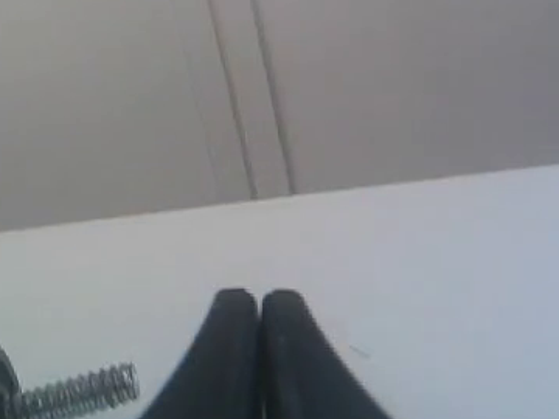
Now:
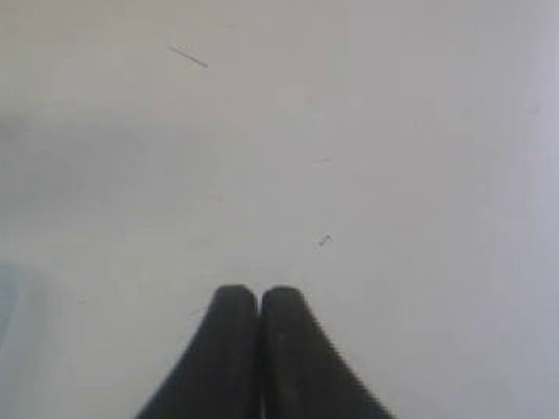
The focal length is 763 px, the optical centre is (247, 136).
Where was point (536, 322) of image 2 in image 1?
out of view
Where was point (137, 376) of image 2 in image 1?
out of view
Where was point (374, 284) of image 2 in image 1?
out of view
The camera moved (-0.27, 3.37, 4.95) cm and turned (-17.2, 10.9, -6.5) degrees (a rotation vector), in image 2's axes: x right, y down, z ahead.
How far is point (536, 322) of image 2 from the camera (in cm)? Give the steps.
In image 1: out of view, so can't triangulate
Depth by eye ≈ 26.8 cm
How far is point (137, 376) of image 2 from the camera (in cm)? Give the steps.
In image 1: out of view, so can't triangulate
Depth by eye ≈ 24.9 cm
